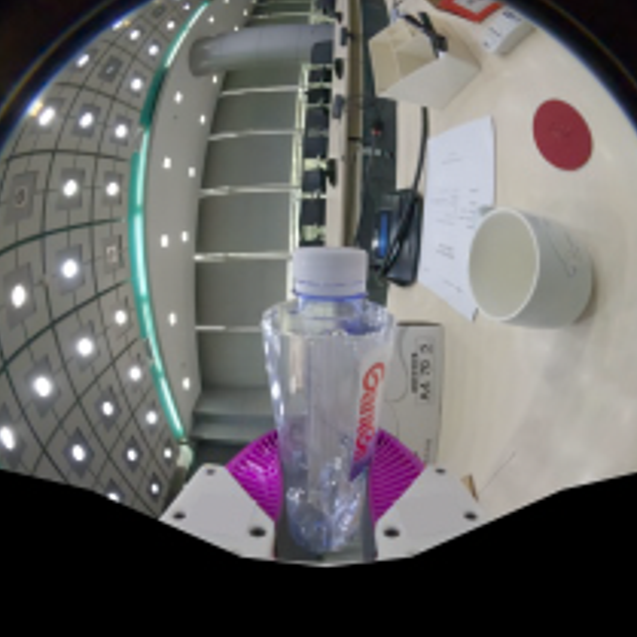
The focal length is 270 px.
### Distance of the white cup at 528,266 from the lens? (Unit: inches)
6.8 in

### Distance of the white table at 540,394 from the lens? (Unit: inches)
7.3 in

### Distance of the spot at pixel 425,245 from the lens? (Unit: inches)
18.3 in

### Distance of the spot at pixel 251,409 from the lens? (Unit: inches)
178.6 in

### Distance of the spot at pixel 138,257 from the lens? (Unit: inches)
112.3 in

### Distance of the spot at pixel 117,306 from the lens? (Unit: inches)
91.3 in

